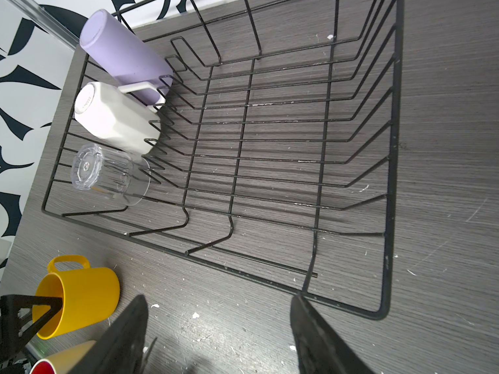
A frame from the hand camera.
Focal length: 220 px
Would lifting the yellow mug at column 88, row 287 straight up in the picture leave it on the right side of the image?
no
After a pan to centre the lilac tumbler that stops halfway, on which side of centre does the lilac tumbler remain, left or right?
left
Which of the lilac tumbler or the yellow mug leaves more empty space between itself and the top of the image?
the yellow mug
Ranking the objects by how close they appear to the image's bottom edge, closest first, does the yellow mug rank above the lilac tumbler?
yes
